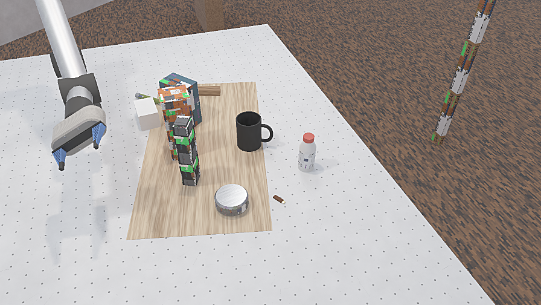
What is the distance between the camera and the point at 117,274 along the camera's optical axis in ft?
2.90

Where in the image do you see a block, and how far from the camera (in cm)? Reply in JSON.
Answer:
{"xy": [147, 114], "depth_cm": 123.1}

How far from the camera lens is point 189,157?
1015 millimetres

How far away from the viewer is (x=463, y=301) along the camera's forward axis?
846mm

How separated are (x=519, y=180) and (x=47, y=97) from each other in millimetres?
2405

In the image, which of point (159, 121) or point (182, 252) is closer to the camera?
point (182, 252)

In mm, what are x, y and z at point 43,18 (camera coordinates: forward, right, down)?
(1003, -561, -330)

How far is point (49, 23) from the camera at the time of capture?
3.265ft

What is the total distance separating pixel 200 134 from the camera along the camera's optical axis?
124.8 cm

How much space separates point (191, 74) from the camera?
1.52m

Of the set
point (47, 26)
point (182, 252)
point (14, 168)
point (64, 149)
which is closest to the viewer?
point (64, 149)

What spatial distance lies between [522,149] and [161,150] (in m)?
2.31

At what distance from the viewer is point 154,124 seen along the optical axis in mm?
1262

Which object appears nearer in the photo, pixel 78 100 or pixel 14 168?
pixel 78 100

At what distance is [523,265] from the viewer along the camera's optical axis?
1.90 m

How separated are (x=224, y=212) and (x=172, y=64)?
798 millimetres

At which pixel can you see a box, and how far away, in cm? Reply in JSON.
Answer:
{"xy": [186, 150], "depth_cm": 99.9}

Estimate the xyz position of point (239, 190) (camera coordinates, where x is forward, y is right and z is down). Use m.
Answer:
(1.026, -0.079, 0.095)

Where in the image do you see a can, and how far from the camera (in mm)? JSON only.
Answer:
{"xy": [231, 200], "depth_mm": 1001}

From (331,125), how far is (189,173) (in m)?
0.49
